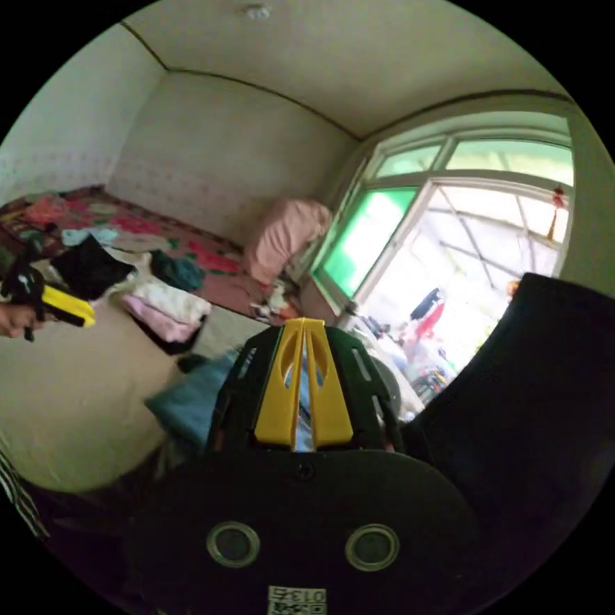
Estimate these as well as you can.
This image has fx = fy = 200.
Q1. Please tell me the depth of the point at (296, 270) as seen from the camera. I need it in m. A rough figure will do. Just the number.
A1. 2.06

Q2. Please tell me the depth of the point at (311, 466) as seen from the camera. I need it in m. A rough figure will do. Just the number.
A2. 0.04

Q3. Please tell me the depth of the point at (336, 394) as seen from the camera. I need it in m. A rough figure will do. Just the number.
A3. 0.07

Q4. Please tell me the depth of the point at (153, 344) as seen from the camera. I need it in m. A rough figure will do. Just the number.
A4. 0.63

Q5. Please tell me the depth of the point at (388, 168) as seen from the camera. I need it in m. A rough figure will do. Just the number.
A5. 1.93

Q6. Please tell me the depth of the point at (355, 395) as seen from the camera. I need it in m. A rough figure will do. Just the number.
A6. 0.07

